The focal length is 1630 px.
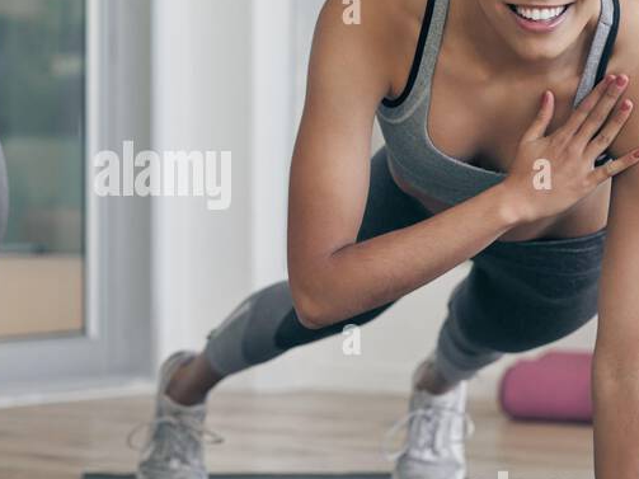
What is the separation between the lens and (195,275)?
14.4 ft

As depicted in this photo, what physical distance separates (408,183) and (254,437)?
1465 mm

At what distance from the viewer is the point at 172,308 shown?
4.43 m

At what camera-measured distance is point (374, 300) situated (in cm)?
176

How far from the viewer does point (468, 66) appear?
6.05 feet

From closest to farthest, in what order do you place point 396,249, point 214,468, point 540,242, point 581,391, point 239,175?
point 396,249
point 540,242
point 214,468
point 581,391
point 239,175

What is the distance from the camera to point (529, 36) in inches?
67.6

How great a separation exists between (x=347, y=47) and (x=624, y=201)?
339 mm

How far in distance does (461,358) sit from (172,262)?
1.95m

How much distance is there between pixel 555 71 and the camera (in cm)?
181

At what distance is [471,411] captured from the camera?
3.99 metres

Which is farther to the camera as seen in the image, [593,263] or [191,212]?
[191,212]

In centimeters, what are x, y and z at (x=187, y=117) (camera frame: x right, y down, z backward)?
(-36, -33, -442)

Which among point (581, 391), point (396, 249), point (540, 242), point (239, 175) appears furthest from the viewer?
point (239, 175)

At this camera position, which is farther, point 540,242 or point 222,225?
point 222,225

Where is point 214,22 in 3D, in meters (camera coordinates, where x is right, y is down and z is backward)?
(-0.28, -0.59, -4.37)

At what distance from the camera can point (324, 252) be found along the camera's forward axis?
5.81ft

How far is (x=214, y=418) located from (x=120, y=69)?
3.87 feet

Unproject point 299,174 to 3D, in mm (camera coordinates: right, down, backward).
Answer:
(-23, -71, -1779)

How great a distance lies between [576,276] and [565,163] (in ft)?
1.70

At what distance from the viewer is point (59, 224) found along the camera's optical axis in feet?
14.5

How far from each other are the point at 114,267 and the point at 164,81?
0.53 metres

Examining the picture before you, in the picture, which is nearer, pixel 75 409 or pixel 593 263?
pixel 593 263
